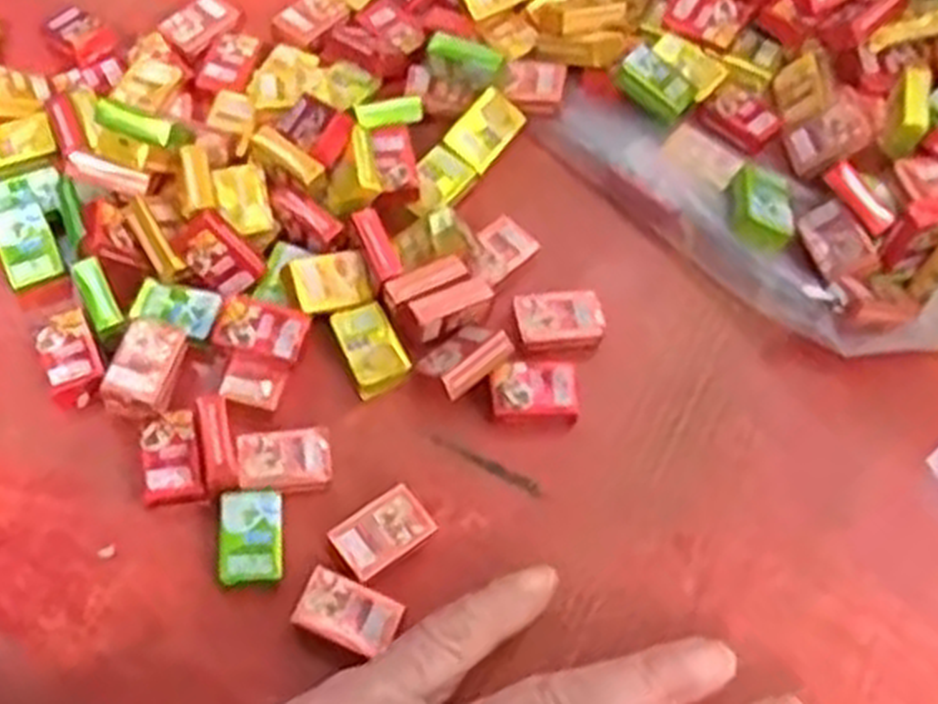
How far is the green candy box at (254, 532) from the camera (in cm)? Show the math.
Opposite edges: (250, 490), (250, 583)
True size ≈ 2.5 cm
Size in the image = 583 - 490 = 93 px
Focal length ≈ 1080 px
Distance from the camera = focal length × true size / size in the image = 1080 × 2.5 / 93 = 29.0 cm
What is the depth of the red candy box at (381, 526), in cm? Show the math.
Opposite edges: (342, 560), (422, 504)
True size ≈ 2.6 cm
Size in the image = √((422 - 342)² + (560 - 504)²) = 98 px
Distance from the camera = focal length × true size / size in the image = 1080 × 2.6 / 98 = 28.7 cm
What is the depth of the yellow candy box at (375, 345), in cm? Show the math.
Opposite edges: (350, 308), (386, 391)
True size ≈ 2.7 cm
Size in the image = √((386 - 350)² + (391 - 308)²) = 90 px
Distance from the camera = focal length × true size / size in the image = 1080 × 2.7 / 90 = 32.4 cm
